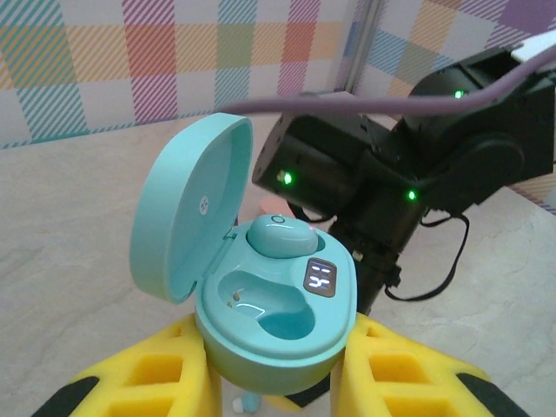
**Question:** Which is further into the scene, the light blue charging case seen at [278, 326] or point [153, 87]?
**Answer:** It's point [153, 87].

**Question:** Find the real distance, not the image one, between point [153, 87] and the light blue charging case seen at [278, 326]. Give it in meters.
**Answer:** The distance is about 0.662 meters.

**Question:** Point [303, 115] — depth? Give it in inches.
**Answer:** The depth is 8.0 inches.

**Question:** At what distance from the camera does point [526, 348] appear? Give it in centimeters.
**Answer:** 40.6 centimeters or so.

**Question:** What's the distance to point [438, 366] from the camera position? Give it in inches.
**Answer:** Around 2.5 inches.

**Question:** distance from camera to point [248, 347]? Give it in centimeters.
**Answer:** Close to 6.8 centimeters.

